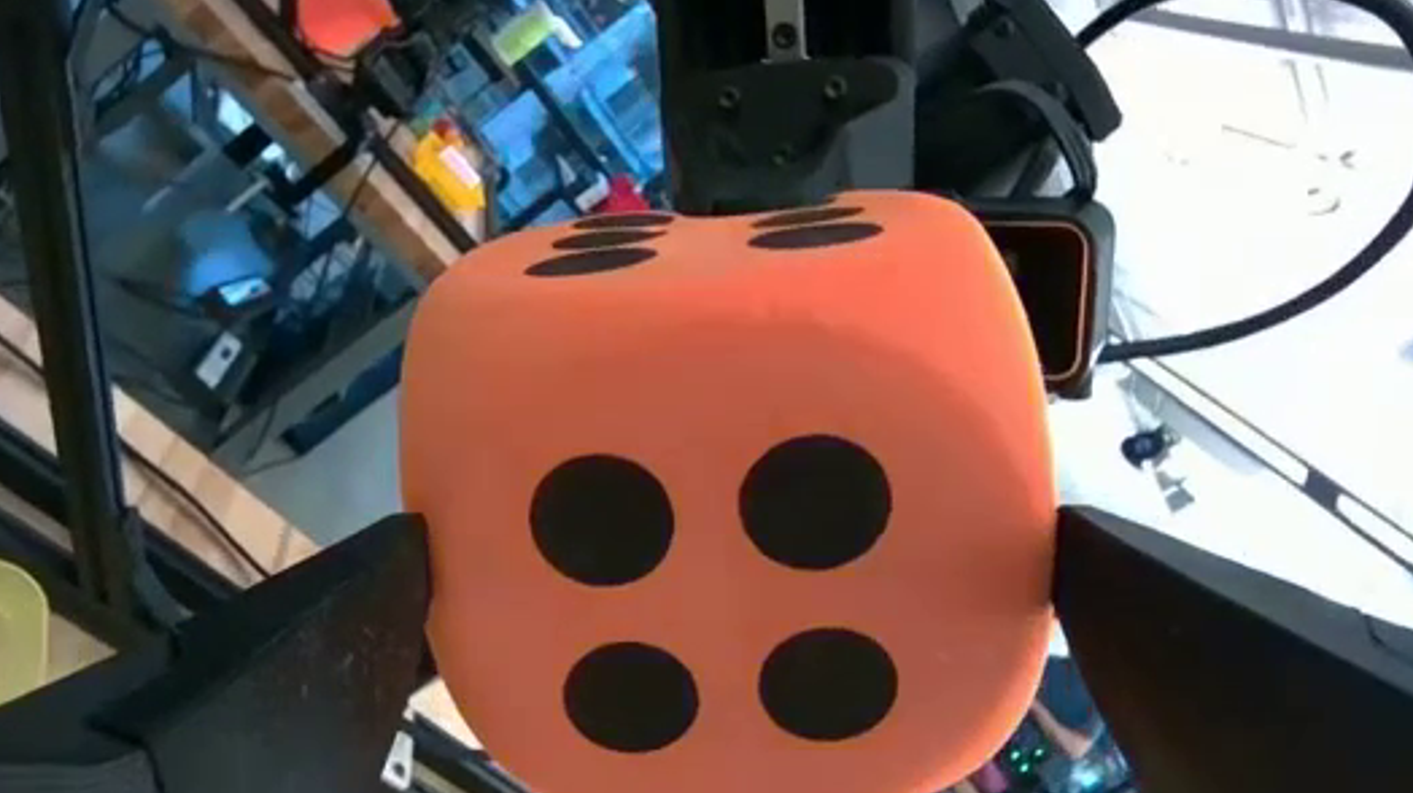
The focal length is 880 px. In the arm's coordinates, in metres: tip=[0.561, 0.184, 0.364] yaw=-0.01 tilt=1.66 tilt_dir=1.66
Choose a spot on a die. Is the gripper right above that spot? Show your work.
Die: at (726, 459)
Spot straight below the gripper: (617, 667)
Error right in the image ≈ -0.014 m (measured parallel to the ground, though from here the point appears right of the landing spot)
Error up in the image ≈ -0.005 m (measured parallel to the ground, though from here the point appears above the landing spot)
Image right, in the arm's axes = (cos(yaw), sin(yaw)) = (cos(-0.01), sin(-0.01)) = (1.000, -0.010)
Image up, in the arm's axes = (-sin(yaw), cos(yaw)) = (0.010, 1.000)
Move = error right × image right + error up × image up = -0.014 × (1.000, -0.010) + (-0.005) × (0.010, 1.000) = (-0.014, -0.005) m
Target = tip + move = (0.561, 0.184) + (-0.014, -0.005) = (0.547, 0.179) m
Length of the move = √((-0.014)² + (-0.005)²) = 0.015 m
Lined up (within 0.02 m)? 0.015 < 0.02, so yes
